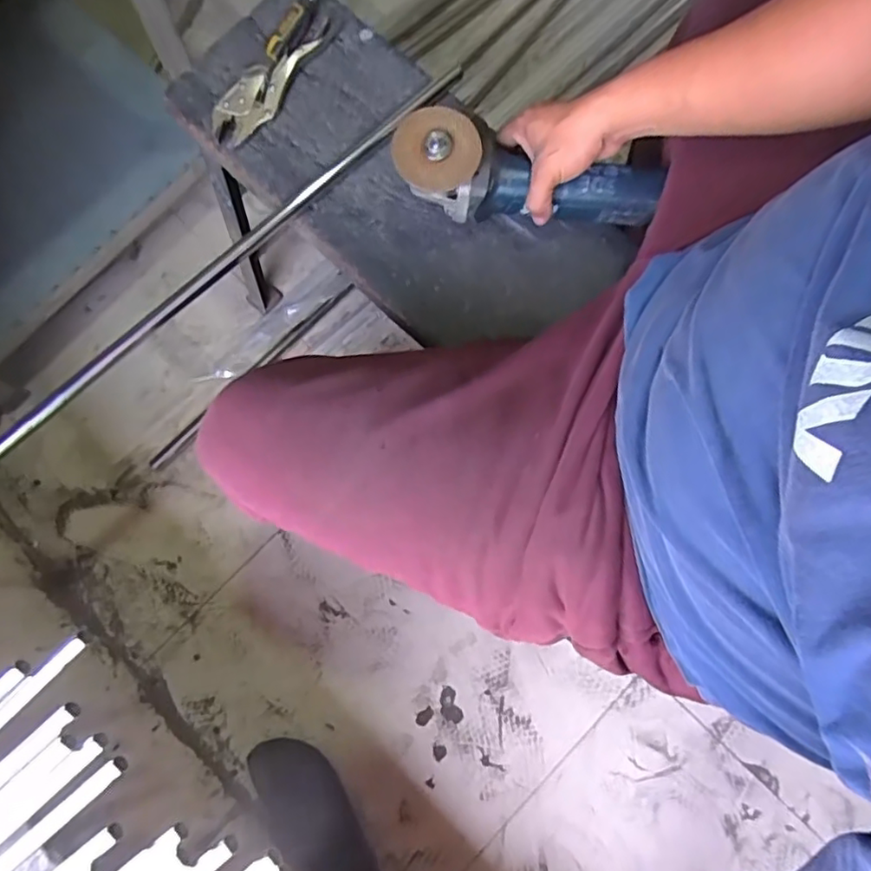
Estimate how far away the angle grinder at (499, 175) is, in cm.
62.2
